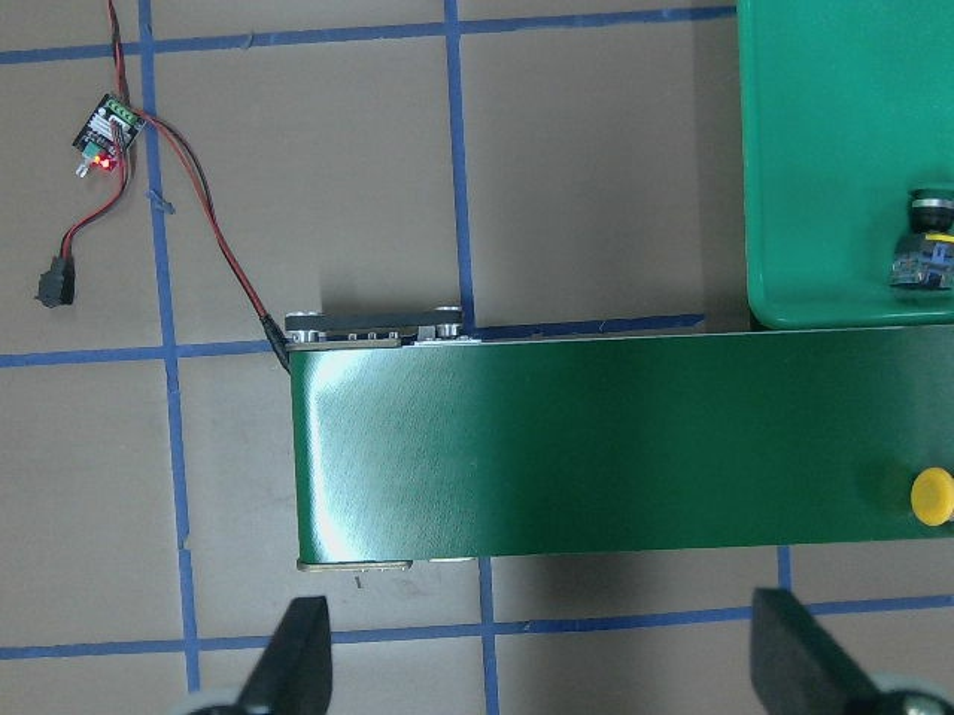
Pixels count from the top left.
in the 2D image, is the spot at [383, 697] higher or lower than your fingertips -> lower
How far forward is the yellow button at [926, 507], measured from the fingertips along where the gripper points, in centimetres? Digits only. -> 30.2
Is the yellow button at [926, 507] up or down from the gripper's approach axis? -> down
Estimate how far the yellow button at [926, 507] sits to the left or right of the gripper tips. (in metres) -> right by 0.287
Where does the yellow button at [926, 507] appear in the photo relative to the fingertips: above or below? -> above
